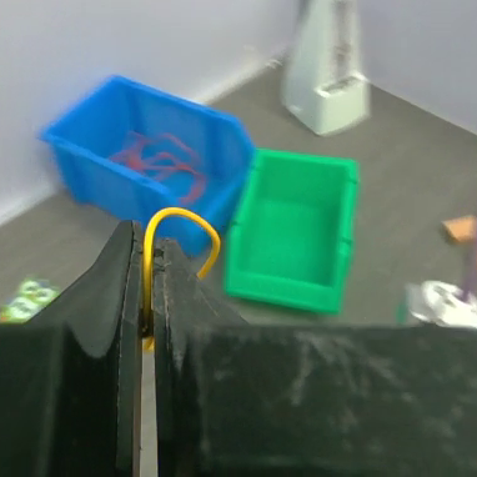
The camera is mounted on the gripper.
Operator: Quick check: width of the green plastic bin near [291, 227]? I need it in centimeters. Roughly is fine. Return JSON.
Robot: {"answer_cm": 12}
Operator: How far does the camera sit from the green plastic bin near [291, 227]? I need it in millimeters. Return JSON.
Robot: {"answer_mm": 671}
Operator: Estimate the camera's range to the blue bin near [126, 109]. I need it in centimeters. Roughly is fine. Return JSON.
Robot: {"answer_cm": 78}
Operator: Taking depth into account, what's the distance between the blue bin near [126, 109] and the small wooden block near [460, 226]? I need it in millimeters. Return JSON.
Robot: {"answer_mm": 454}
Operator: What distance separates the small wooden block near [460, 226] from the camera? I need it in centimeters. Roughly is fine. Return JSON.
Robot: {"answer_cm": 63}
